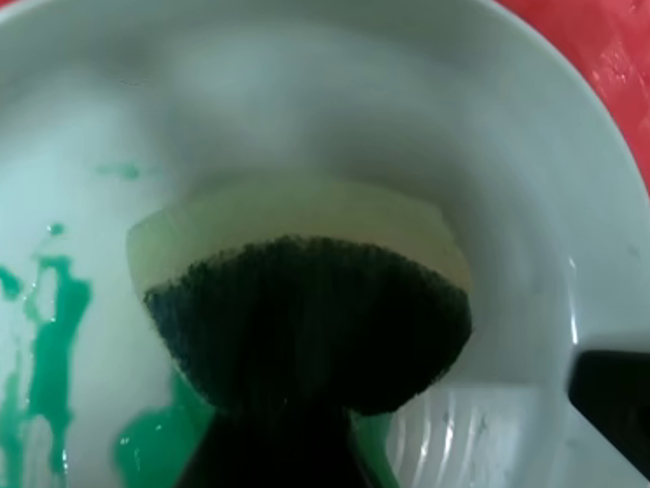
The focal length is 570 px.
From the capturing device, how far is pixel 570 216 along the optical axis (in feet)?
0.424

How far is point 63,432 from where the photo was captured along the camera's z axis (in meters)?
0.093

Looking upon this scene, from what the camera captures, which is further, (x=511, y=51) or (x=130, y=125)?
(x=511, y=51)

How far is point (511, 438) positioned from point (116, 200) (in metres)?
0.107

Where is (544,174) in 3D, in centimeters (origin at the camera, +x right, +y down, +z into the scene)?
(4.6, -1.5, 12.4)

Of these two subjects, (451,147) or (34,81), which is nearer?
(34,81)

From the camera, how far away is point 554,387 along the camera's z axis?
14.5 centimetres

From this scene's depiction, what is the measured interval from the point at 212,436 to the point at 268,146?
49 millimetres

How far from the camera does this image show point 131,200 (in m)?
0.091

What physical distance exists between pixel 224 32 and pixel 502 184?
6.7cm

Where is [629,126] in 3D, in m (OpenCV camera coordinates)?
(0.077, -0.030, 0.150)

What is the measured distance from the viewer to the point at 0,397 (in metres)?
0.088

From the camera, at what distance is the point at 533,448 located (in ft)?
0.470

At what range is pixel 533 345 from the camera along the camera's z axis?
0.139 metres

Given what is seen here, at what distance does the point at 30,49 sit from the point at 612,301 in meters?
0.137

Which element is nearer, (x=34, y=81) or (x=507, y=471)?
(x=34, y=81)

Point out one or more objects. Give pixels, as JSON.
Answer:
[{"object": "sponge", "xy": [301, 296]}]

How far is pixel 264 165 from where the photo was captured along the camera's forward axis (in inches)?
3.93
